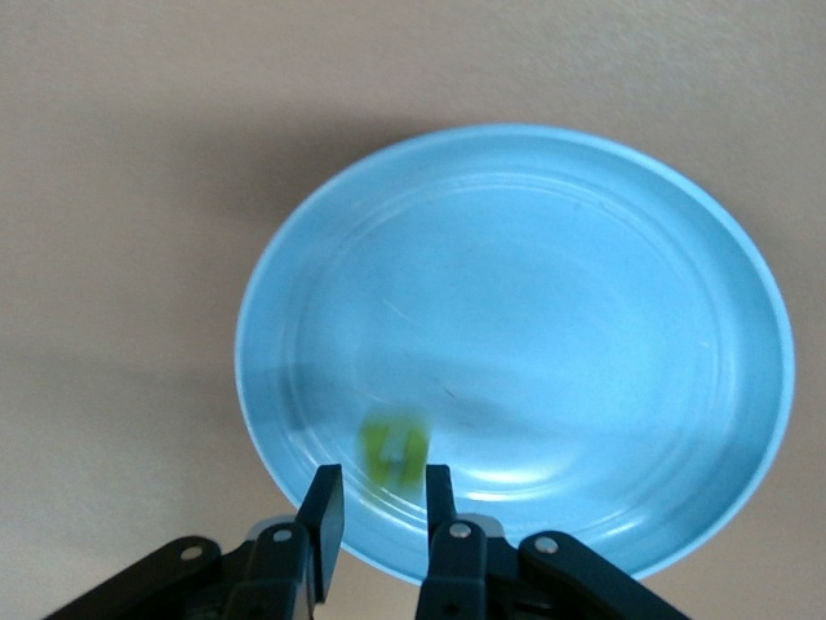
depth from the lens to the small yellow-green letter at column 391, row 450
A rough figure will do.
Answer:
approx. 22 centimetres
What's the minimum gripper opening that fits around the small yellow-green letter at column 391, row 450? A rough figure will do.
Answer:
approx. 3 centimetres
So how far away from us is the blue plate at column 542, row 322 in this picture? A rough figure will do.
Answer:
approx. 19 centimetres
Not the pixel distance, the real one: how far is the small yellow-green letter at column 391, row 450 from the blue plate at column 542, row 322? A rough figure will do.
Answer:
approx. 9 centimetres
